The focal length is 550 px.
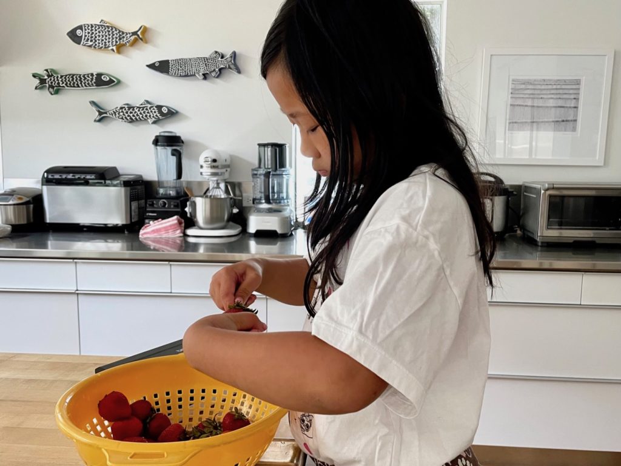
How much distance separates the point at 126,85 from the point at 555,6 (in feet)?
6.56

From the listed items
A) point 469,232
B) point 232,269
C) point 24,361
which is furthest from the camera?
point 24,361

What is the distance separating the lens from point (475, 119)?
253 centimetres

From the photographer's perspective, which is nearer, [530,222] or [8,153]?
[530,222]

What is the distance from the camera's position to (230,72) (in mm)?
2633

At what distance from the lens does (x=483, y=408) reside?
205cm

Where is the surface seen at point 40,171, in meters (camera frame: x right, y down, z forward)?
(-1.35, -0.31, 2.78)

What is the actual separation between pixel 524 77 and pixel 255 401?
2161 mm

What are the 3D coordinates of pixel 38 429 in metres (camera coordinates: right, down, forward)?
(-0.41, 0.30, 0.84)

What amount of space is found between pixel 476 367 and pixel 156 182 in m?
2.33

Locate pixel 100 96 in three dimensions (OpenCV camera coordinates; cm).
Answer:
(-102, -66, 270)

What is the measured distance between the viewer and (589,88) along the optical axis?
2.44 metres

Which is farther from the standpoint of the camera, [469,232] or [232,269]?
[232,269]

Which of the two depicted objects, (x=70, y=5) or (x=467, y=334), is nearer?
(x=467, y=334)

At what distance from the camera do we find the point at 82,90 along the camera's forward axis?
8.88 feet

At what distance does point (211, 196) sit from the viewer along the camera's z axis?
2.53m

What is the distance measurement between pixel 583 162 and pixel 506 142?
1.15 ft

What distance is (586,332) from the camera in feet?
6.54

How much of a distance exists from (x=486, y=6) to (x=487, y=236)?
85.0 inches

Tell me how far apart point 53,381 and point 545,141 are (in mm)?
2236

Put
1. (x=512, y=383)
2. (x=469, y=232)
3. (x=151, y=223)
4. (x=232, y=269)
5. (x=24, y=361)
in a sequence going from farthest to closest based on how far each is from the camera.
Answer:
(x=151, y=223) → (x=512, y=383) → (x=24, y=361) → (x=232, y=269) → (x=469, y=232)

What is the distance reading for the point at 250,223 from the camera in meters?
2.43

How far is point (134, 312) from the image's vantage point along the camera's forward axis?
7.09 ft
